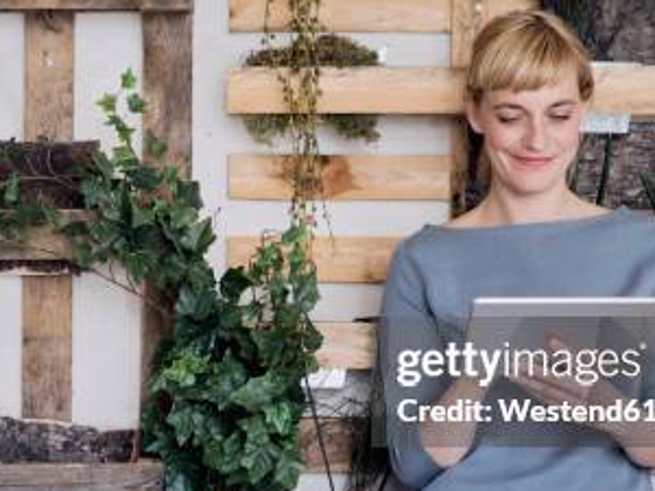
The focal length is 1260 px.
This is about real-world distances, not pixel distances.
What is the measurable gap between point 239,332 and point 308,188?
418mm

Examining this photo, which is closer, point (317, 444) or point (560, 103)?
point (560, 103)

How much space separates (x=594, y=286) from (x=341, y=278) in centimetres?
73

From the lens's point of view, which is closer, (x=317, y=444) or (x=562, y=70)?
(x=562, y=70)

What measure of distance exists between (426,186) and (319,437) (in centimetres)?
67

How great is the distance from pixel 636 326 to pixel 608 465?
0.95ft

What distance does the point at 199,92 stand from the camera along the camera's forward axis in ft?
10.3

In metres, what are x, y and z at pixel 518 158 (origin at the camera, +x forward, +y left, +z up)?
(2.68, -0.40, 0.18)

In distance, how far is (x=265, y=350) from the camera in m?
2.89

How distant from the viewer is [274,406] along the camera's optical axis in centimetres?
285

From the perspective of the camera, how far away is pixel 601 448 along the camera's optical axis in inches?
102

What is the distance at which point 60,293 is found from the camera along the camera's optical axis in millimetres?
3126

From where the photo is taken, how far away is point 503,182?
273cm

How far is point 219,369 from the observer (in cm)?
289

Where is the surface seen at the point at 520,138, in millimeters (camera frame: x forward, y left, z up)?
(2664, -404, 224)

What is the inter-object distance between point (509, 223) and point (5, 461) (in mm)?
1384

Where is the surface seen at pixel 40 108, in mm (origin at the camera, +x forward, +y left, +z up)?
(3113, 719, 345)

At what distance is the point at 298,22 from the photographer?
3043 millimetres

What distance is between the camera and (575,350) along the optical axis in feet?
8.34

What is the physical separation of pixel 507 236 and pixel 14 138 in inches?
49.4
